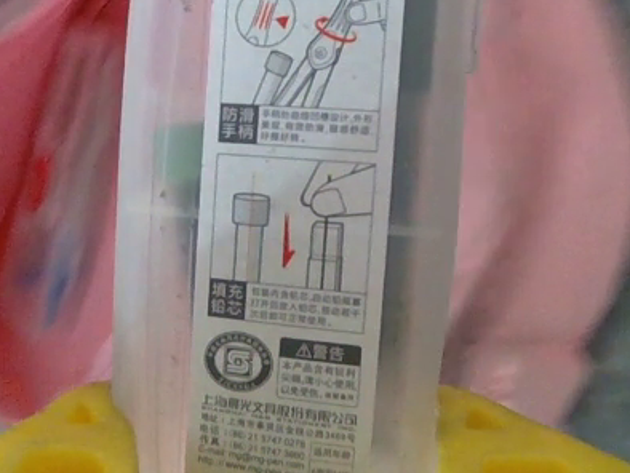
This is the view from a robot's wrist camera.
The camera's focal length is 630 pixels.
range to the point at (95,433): 3.0 inches
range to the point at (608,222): 9.0 inches
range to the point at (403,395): 2.9 inches
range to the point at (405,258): 2.9 inches
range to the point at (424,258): 2.9 inches
